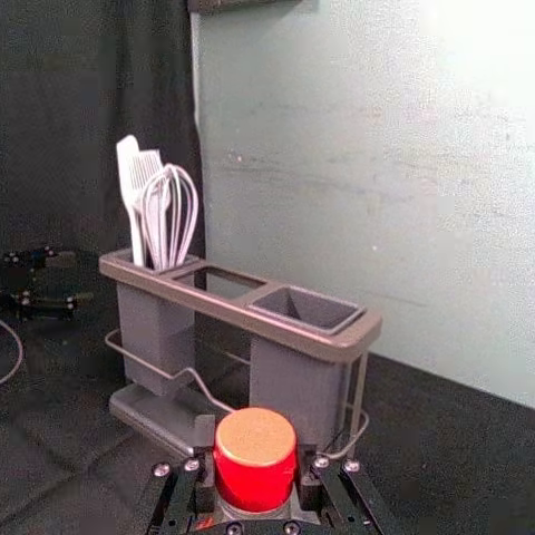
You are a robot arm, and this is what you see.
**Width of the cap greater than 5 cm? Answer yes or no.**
No

